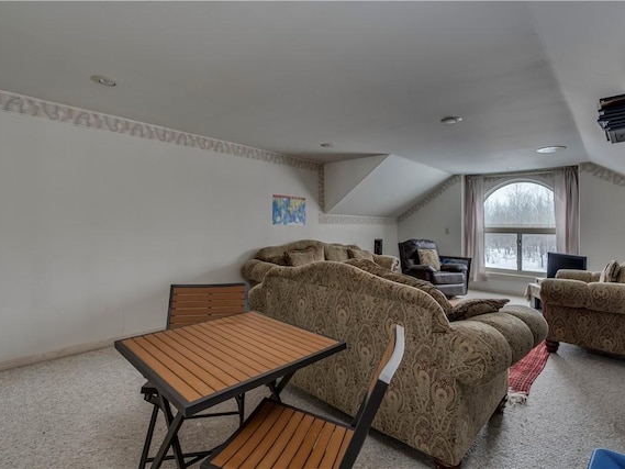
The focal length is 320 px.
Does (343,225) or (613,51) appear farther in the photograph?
(343,225)

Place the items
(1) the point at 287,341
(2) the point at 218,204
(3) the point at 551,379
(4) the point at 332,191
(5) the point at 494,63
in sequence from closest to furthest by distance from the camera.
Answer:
(1) the point at 287,341, (5) the point at 494,63, (3) the point at 551,379, (2) the point at 218,204, (4) the point at 332,191

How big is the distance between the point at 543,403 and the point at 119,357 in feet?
11.5

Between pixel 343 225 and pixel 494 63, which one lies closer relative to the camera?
pixel 494 63

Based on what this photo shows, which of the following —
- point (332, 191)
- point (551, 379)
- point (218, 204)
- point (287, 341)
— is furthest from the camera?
point (332, 191)

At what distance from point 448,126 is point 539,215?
3.56 m

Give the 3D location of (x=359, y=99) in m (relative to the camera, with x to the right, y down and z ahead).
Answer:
(0.42, -1.18, 2.79)

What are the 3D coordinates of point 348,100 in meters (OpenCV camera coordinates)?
(0.32, -1.18, 2.82)

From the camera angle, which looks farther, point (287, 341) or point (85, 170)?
point (85, 170)

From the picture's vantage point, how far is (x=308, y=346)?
141 centimetres

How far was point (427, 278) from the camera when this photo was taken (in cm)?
541

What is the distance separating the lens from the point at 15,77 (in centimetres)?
255

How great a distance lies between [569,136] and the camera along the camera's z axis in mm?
3617

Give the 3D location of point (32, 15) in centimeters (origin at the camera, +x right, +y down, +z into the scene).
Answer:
(-150, -118, 180)

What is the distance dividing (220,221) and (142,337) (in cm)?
287

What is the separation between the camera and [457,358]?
4.68 feet

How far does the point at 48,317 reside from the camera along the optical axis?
3.05 metres

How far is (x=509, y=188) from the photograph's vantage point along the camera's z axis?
608cm

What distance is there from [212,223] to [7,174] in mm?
1926

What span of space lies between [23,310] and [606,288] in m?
5.08

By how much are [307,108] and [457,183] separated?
460cm

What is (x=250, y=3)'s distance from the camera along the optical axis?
5.30 feet

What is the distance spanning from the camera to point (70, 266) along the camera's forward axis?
316 centimetres
